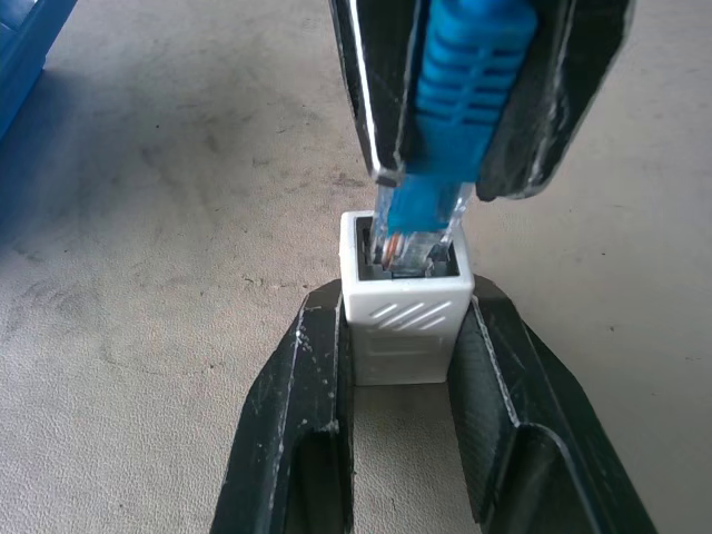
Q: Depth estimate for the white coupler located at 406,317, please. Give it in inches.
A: 3.1 in
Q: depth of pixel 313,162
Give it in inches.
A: 5.0 in
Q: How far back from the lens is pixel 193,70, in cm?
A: 15.1 cm
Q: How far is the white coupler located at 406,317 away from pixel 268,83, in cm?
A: 10.6 cm
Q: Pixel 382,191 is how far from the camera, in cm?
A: 6.5 cm
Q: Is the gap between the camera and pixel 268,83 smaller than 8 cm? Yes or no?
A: no
